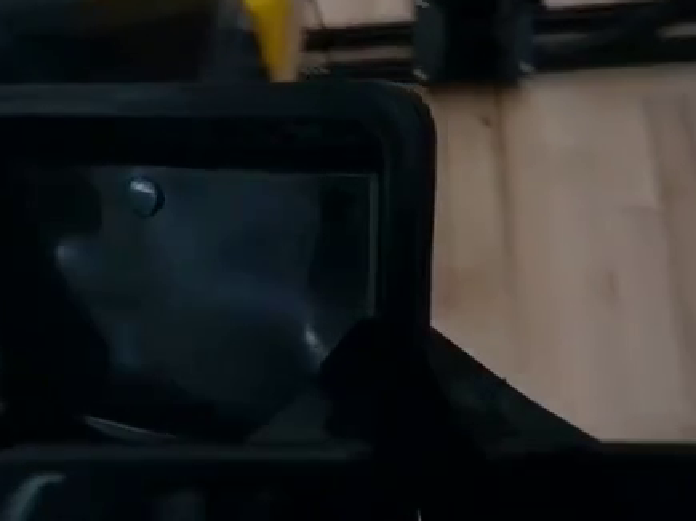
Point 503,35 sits 51.5 cm from the camera.
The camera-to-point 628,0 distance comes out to 53.3 cm.
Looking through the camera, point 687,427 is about 38.8 cm away.
